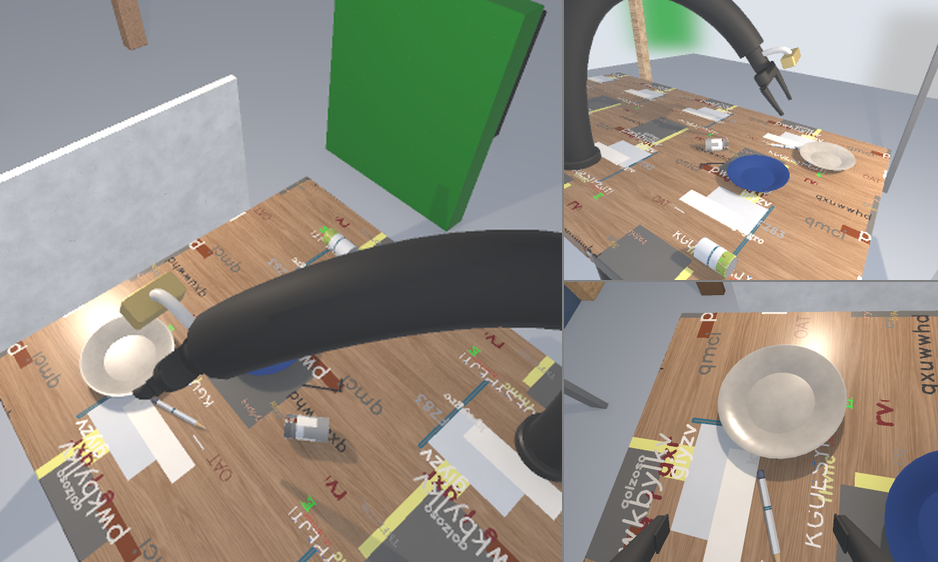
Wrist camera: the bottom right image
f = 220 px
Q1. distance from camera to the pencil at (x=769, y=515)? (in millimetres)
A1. 219 mm or so.

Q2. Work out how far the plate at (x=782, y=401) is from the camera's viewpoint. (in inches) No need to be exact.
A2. Around 10 in.

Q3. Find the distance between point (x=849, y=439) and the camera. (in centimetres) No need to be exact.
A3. That's 24 cm.

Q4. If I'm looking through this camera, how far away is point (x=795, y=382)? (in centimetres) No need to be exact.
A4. 27 cm from the camera.

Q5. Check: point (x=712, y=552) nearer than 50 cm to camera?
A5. yep

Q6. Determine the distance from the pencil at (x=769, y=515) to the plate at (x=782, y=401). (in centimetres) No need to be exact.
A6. 13 cm

